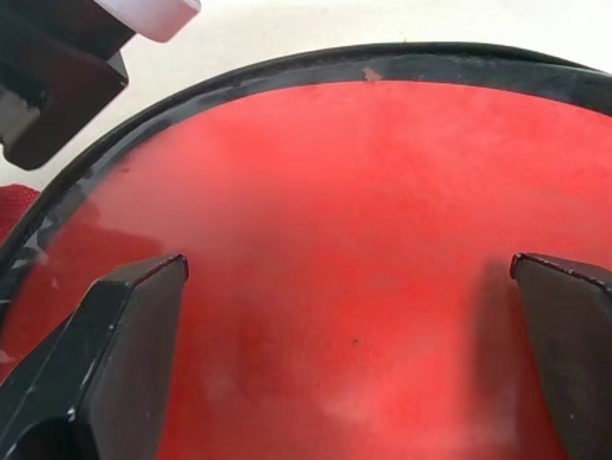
How far away from the viewer does point 369,148 sit? Roughly is fine.
That's 13cm.
How far is point 369,148 located from point 464,252? Roughly is fine.
That's roughly 4cm.
What depth would a depth sensor at the camera report for point 464,252? Roughly is fine.
12cm.
distance point 378,231 and point 554,423
Roughly is fine.
Looks like 5cm.
At what distance from the camera does point 164,338 appear? Roughly is fine.
The depth is 9cm.
